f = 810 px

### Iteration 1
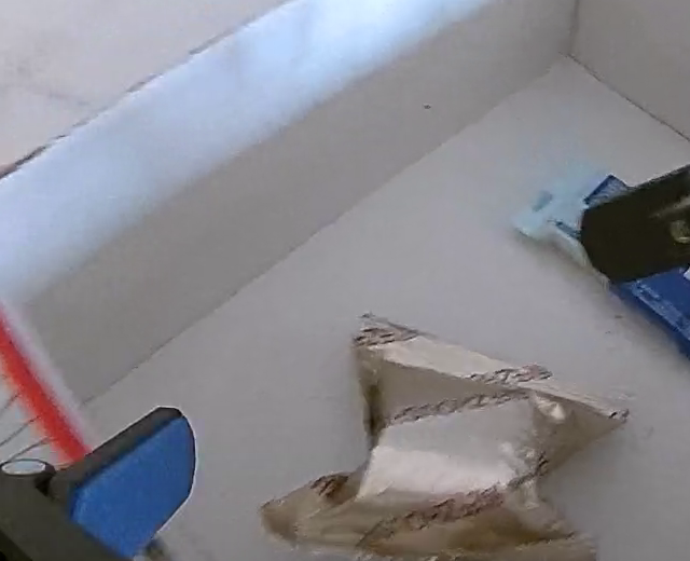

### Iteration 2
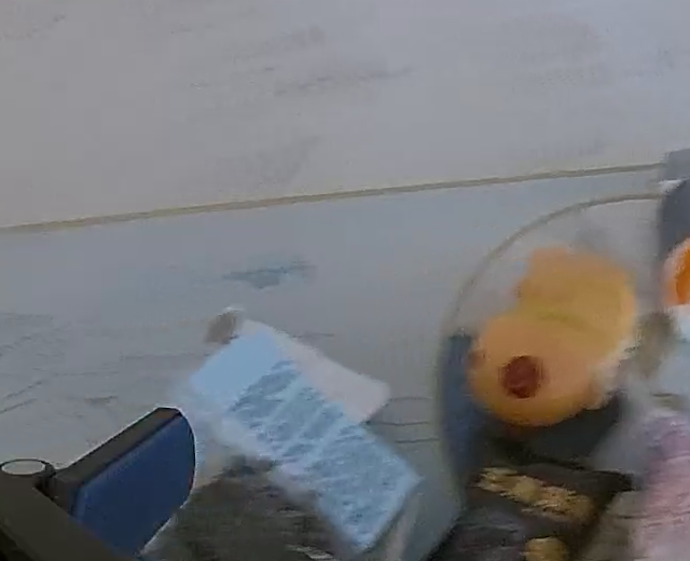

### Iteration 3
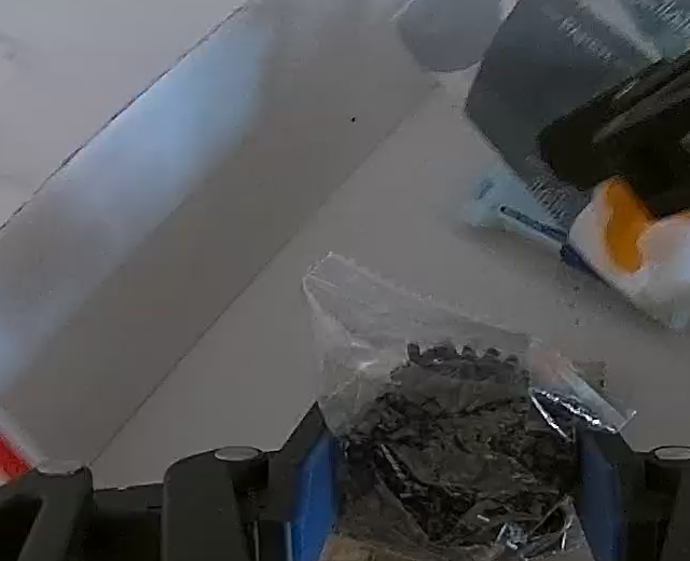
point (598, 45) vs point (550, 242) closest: Point (598, 45)
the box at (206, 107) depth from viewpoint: 25.5 centimetres
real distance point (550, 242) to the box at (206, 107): 13.7 centimetres
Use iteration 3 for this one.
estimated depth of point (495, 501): 13.2 centimetres
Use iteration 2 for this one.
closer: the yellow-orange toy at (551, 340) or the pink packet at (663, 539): The pink packet
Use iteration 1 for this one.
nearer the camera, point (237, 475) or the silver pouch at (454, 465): The silver pouch at (454, 465)
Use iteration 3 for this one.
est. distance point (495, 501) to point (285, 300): 19.0 centimetres
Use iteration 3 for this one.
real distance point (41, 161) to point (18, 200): 2.4 centimetres
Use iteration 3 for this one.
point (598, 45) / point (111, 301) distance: 17.2 centimetres
